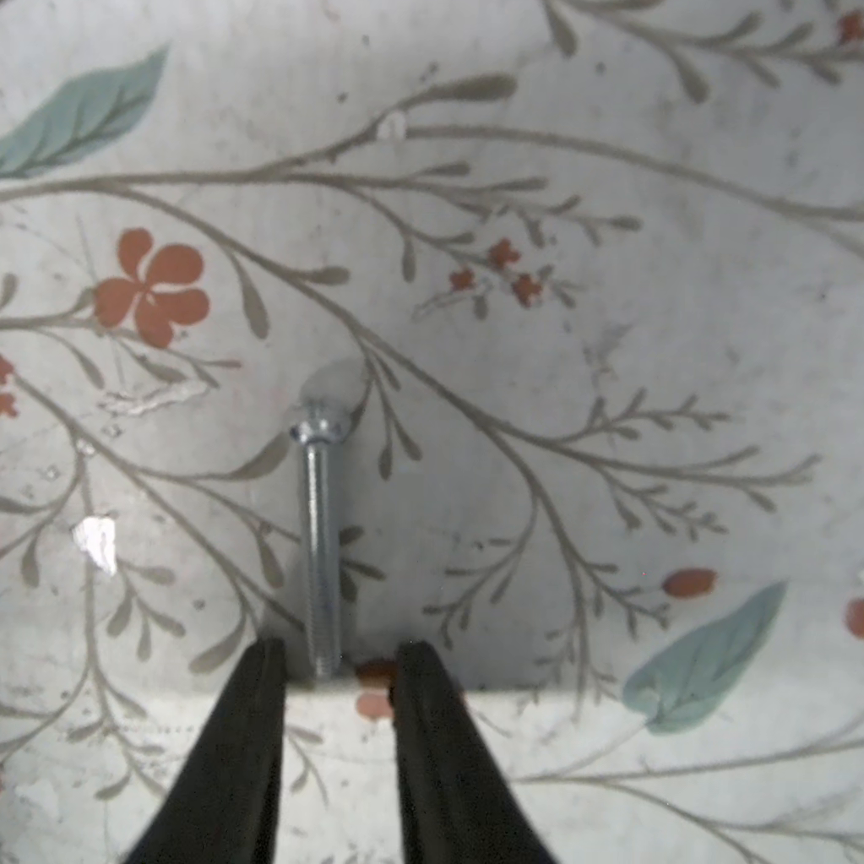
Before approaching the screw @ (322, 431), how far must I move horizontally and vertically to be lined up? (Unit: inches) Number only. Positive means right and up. (-0.2, +1.5)
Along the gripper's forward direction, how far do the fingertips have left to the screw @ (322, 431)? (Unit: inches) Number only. 0.4
